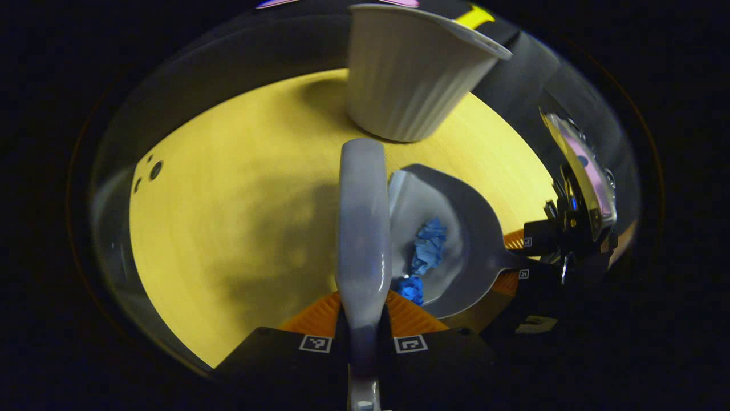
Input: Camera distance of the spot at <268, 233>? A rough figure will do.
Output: around 8 inches
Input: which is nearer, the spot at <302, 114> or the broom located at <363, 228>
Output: the broom located at <363, 228>
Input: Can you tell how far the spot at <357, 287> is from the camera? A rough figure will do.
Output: around 4 inches
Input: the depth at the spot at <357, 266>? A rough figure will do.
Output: around 4 inches
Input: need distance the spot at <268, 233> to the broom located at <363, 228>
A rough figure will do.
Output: around 6 inches
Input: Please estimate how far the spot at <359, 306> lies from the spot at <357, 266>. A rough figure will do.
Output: around 1 inch
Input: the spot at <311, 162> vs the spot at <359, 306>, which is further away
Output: the spot at <311, 162>
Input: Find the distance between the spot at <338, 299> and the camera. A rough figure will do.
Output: around 5 inches
